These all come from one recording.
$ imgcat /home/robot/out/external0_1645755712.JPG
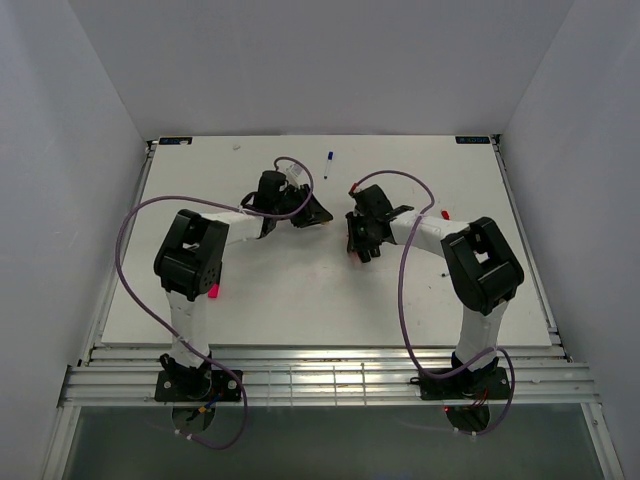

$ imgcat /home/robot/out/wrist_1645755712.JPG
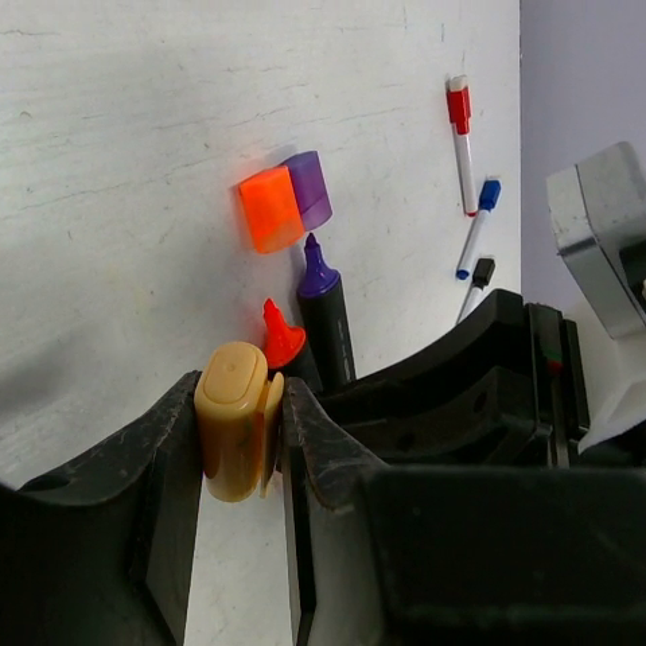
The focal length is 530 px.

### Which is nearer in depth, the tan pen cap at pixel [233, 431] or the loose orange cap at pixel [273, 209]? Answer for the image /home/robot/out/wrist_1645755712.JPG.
The tan pen cap.

